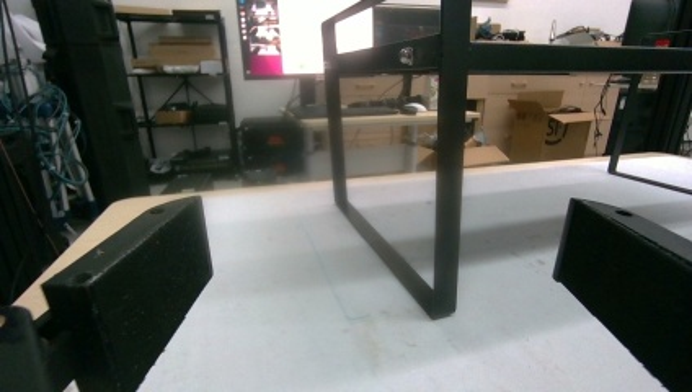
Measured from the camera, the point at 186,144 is 3.0 metres away.
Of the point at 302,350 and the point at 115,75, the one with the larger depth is the point at 115,75.
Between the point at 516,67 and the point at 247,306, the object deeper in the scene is the point at 247,306.
